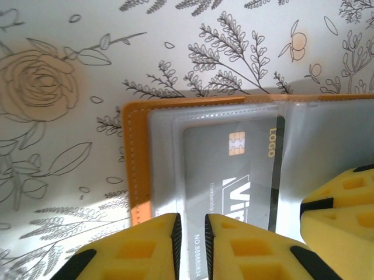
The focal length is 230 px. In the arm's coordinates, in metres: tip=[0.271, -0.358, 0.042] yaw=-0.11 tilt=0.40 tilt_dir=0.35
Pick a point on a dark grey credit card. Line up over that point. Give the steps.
Dark grey credit card: at (234, 169)
Where the gripper would land: (181, 204)
Error right in the image ≈ 0.028 m
Error up in the image ≈ 0.013 m
Image right, in the arm's axes = (cos(yaw), sin(yaw)) = (cos(-0.11), sin(-0.11)) = (0.994, -0.110)
Image up, in the arm's axes = (-sin(yaw), cos(yaw)) = (0.110, 0.994)
Move = error right × image right + error up × image up = 0.028 × (0.994, -0.110) + 0.013 × (0.110, 0.994) = (0.029, 0.010) m
Goal = tip + move = (0.271, -0.358) + (0.029, 0.010) = (0.300, -0.348) m
Distance to move = √(0.029² + 0.010²) = 0.031 m
Lined up before moving (within 0.02 m)? 0.031 ≥ 0.02, so no
